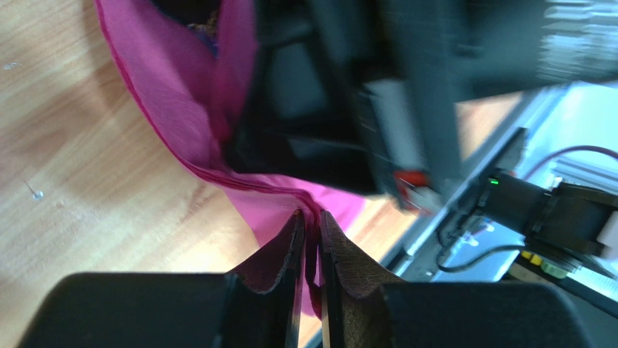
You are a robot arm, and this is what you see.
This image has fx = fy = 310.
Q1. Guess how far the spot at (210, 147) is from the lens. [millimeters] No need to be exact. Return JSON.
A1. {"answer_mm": 144}

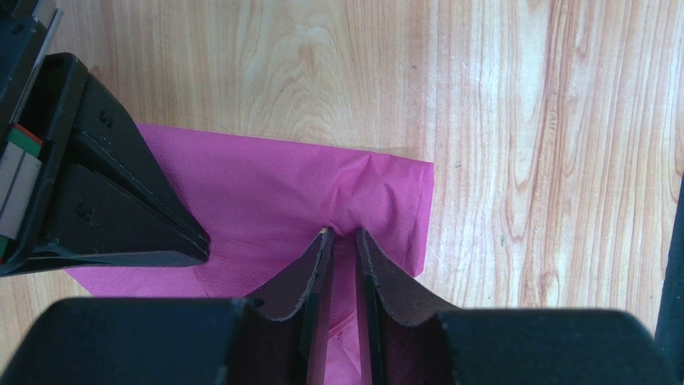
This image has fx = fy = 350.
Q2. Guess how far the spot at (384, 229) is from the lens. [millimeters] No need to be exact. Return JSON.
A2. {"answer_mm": 157}

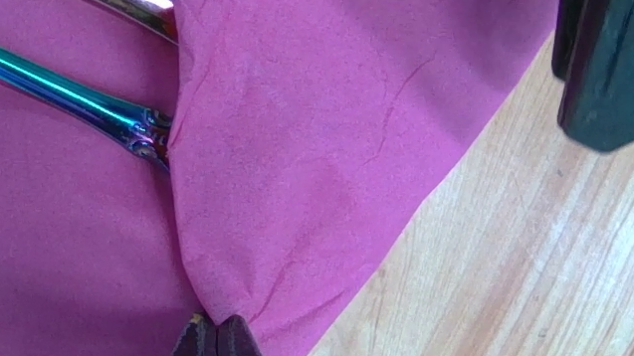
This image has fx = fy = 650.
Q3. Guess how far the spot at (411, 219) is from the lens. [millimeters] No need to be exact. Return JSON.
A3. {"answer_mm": 169}

